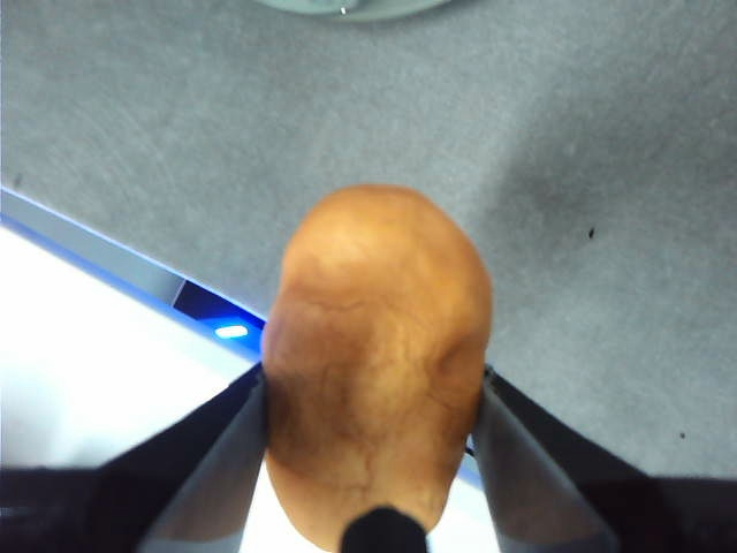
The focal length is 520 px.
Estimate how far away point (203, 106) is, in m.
0.32
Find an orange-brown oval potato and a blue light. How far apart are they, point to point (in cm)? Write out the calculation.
Orange-brown oval potato: at (377, 331), depth ≈ 10.2 cm
Blue light: at (234, 333), depth ≈ 32.1 cm
Gap across the image ≈ 9.2 cm
Depth gap = 32.1 - 10.2 = 21.9 cm
Straight-line distance = sqrt(gap across the image^2 + depth gap^2) = sqrt(9.2^2 + 21.9^2) = 23.8 cm
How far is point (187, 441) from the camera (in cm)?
8.8
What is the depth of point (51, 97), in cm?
32.2
